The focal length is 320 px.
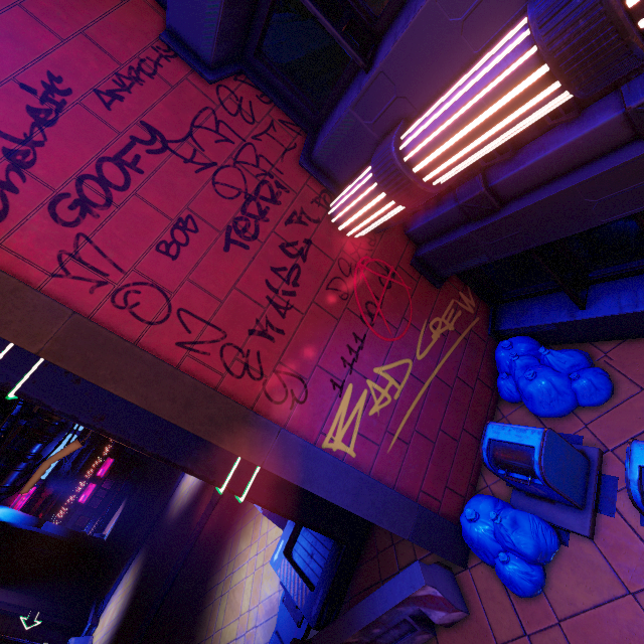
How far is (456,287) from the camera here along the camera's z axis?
6090 mm

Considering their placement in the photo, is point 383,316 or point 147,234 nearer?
point 147,234

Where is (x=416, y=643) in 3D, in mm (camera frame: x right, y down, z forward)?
(1404, 4797, 4805)

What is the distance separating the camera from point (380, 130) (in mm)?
3967

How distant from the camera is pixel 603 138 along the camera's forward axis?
10.8 ft

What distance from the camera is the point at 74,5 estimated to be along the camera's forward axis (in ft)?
12.2

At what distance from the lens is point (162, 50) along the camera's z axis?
4117 mm

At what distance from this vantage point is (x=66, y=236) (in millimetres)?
3344

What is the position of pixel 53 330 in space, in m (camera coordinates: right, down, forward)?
(-2.54, 0.08, 3.05)

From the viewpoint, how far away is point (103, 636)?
52.3 ft

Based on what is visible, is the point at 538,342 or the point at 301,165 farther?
the point at 538,342

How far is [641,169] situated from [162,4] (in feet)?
19.3

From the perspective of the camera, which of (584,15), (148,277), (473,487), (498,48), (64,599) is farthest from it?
(64,599)

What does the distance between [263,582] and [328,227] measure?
9.32 metres

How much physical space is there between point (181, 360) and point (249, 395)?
2.94 ft

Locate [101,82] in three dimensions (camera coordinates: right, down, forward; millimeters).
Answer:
(-2555, -2776, 3725)

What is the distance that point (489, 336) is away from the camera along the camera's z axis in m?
6.33

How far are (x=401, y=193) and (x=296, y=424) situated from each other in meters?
3.16

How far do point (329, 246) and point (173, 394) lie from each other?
2.94 metres

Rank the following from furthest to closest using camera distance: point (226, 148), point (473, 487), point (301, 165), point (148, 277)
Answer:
point (473, 487) > point (301, 165) > point (226, 148) > point (148, 277)

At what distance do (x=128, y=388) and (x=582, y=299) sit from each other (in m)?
6.47

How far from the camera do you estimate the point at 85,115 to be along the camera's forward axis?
3.59 m

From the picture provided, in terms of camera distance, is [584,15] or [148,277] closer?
[584,15]
